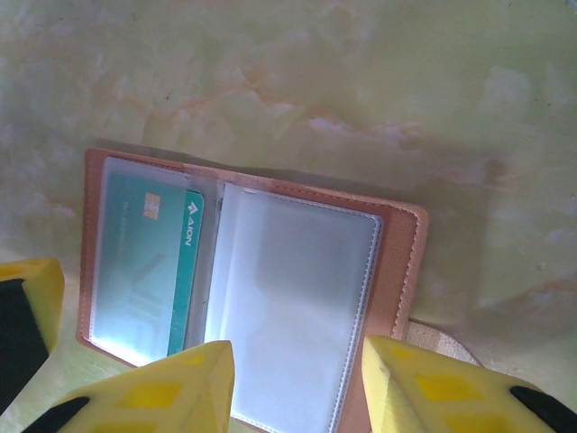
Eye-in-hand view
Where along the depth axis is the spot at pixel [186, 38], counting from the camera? 153 millimetres
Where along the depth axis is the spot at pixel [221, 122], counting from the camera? 149 millimetres
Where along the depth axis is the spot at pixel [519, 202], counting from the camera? 110 millimetres
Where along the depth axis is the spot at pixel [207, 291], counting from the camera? 148 millimetres
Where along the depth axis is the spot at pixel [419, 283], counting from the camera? 124 millimetres
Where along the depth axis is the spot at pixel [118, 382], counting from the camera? 70 millimetres
